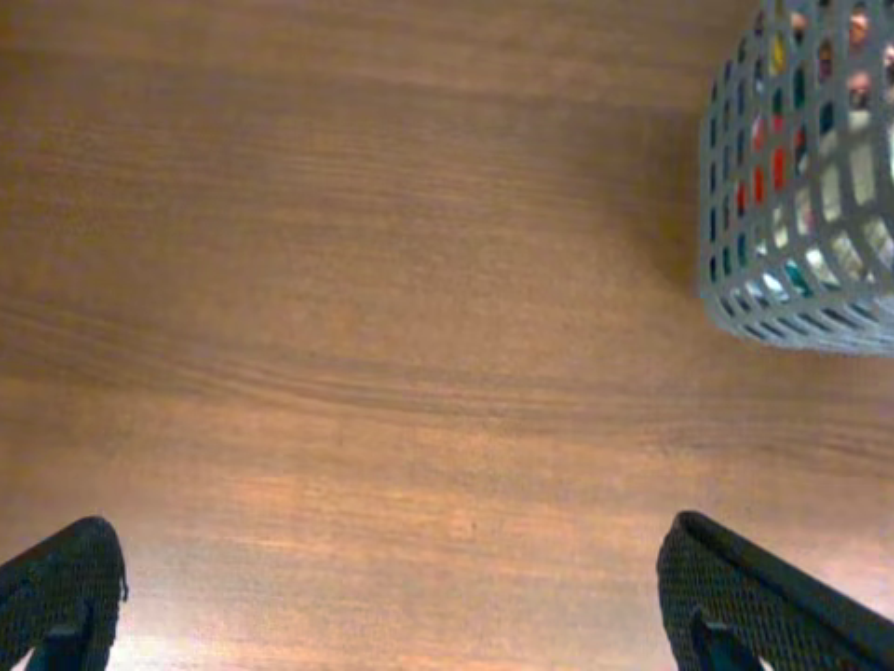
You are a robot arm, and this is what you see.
The remaining forward travel before the fingers are even with the basket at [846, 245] is 7.7 inches.
Aligning the TCP with the basket requires a shift to the right.
